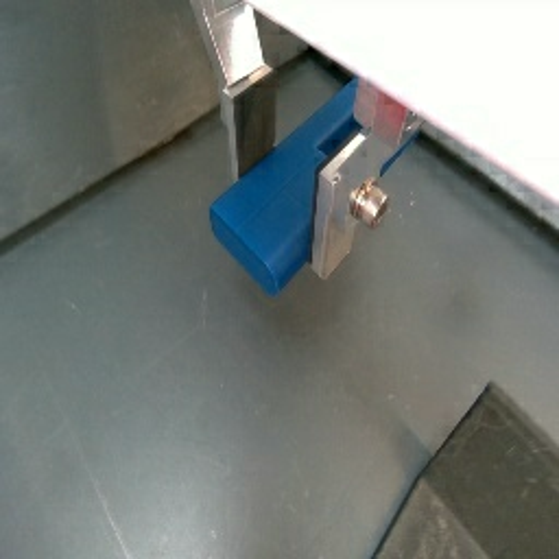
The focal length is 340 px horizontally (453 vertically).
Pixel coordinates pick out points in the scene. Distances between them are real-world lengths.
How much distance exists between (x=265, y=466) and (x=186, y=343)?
0.192ft

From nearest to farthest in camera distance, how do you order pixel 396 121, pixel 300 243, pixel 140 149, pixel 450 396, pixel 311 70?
pixel 396 121, pixel 300 243, pixel 450 396, pixel 140 149, pixel 311 70

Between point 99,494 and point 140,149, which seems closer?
point 99,494

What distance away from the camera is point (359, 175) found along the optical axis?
0.11 m

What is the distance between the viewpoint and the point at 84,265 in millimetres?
187

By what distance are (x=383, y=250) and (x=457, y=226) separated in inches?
2.09

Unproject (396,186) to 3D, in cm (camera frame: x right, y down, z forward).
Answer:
(8.2, -4.6, 22.5)

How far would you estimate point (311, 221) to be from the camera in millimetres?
129

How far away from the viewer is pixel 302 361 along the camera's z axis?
16.8 centimetres

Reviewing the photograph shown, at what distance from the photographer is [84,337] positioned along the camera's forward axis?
0.554 feet

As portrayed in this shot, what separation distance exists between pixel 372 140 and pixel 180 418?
11.8 cm

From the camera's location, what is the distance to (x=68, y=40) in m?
0.19

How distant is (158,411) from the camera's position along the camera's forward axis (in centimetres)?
15.5

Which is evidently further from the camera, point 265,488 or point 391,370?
point 391,370

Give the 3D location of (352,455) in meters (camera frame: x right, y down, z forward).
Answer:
(0.035, 0.058, 0.150)

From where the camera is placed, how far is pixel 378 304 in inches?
7.27

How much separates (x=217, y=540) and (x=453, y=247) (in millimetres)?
175

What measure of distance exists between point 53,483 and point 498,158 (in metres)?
0.17

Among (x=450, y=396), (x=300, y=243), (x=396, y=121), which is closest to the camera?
(x=396, y=121)

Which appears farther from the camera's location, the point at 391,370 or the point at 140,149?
the point at 140,149

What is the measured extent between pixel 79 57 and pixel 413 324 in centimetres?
21.8

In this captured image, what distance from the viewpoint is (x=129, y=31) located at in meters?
0.21

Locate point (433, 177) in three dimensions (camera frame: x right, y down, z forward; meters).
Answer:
(0.109, -0.052, 0.230)
